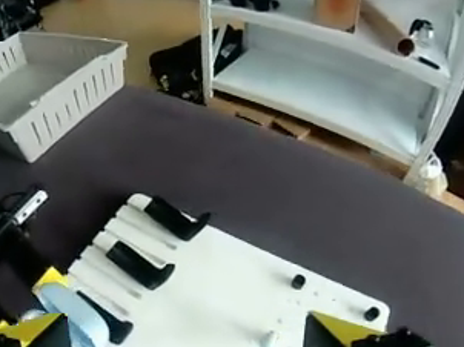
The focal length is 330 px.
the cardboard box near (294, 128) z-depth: 153 centimeters
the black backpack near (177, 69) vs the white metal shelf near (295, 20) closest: the white metal shelf
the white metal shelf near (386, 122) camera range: 138 centimeters
